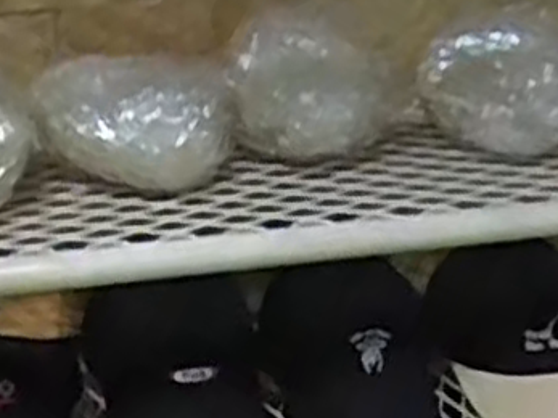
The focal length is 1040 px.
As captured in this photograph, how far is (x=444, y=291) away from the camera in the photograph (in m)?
1.124

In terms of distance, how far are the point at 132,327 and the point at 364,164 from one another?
0.286m

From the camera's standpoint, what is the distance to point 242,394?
1048mm

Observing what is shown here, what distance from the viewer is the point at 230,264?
0.859 meters

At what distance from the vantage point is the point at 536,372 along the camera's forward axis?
1.075 metres

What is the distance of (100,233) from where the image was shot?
2.741 ft

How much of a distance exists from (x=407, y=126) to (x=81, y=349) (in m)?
0.394

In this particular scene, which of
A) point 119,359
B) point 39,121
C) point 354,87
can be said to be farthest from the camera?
point 119,359

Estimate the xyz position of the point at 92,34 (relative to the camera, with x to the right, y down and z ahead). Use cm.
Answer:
(-17.5, -16.4, 97.3)

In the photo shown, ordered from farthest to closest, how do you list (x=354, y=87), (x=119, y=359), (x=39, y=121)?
(x=119, y=359) > (x=354, y=87) > (x=39, y=121)

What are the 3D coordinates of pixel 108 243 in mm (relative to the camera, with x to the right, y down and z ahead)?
(-136, 28, 827)

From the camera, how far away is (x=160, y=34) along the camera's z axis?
0.978 metres

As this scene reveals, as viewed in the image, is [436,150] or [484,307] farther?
[484,307]

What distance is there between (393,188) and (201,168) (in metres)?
0.174

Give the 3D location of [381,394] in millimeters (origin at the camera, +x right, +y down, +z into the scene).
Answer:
(108, 196, 1117)

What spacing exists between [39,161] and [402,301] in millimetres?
439

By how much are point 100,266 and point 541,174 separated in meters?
0.416

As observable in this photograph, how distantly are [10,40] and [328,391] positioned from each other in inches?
18.98

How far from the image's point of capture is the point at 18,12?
37.50 inches

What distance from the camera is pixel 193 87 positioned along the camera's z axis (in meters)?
0.861

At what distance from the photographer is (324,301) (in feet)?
3.494

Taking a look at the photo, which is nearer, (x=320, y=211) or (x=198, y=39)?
(x=320, y=211)
